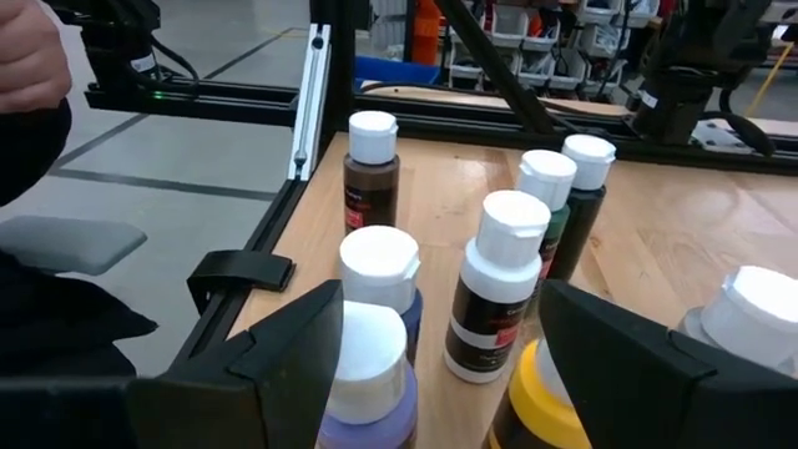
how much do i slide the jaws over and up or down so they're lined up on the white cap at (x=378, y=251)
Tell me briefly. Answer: Jog 1.8 cm to the left and 0.1 cm up.
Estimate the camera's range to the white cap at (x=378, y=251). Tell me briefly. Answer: The depth is 13.5 cm.
